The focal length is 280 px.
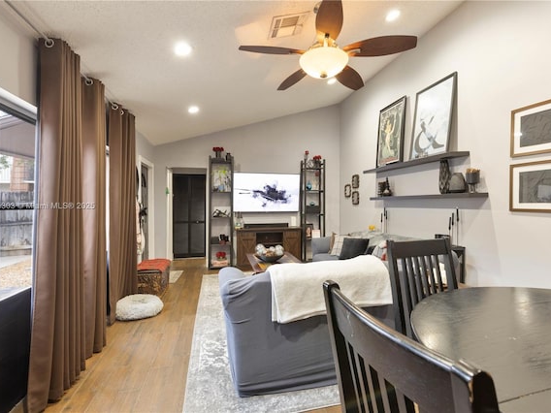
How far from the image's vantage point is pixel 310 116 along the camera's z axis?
6.18m

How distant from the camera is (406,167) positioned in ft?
13.3

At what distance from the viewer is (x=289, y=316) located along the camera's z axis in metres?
1.82

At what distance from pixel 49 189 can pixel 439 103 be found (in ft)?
13.1

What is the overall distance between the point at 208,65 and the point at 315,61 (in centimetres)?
120

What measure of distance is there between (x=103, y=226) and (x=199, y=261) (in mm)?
3716

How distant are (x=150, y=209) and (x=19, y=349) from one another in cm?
387

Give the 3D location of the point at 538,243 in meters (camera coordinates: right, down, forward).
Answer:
(2.26, 0.32, 2.40)

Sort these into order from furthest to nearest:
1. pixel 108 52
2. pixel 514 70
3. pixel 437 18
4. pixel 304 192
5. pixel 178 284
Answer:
1. pixel 304 192
2. pixel 178 284
3. pixel 437 18
4. pixel 514 70
5. pixel 108 52

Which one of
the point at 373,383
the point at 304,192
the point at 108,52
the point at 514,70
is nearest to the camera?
the point at 373,383

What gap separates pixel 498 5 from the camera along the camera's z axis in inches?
108

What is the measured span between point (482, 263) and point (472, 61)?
217cm

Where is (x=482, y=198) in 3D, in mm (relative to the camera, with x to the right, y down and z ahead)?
(2154, -86, 2916)

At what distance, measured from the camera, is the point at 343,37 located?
330cm

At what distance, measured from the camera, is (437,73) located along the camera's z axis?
353cm

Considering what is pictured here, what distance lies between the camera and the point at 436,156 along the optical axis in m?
3.30

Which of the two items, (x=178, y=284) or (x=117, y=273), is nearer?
(x=117, y=273)

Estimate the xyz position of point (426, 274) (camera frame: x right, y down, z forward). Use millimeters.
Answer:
(832, 377, 1553)

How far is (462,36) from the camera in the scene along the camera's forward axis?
317 centimetres

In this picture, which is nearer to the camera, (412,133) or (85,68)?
(85,68)

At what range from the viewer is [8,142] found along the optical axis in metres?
1.85

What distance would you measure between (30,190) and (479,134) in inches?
159
